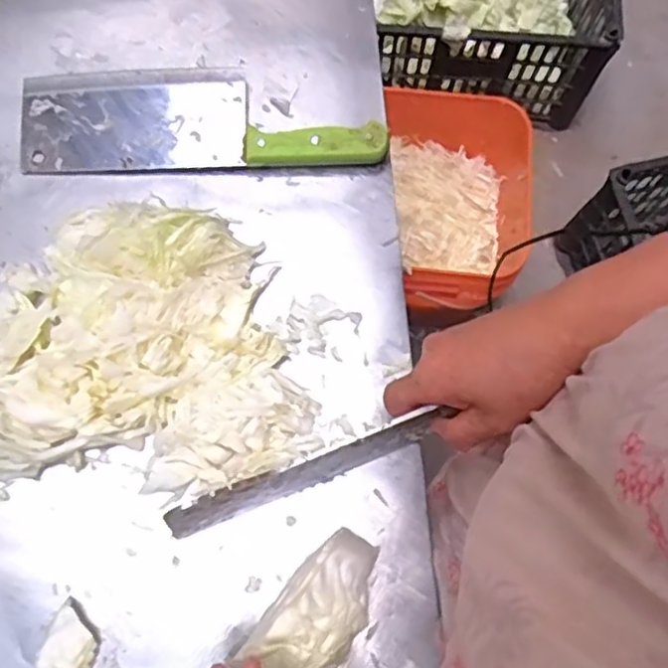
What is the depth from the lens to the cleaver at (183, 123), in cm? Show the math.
Edge pixels: (20, 139), (387, 127)
Physical size parallel to the image plane ≈ 29.3 cm
Size in pixels = sqrt((387 - 20)^2 + (139 - 127)^2) = 367 px
Focal length ≈ 670 px
Distance from the camera = focal length * physical size / size in pixels = 670 * 29.3 / 367 = 53.5 cm
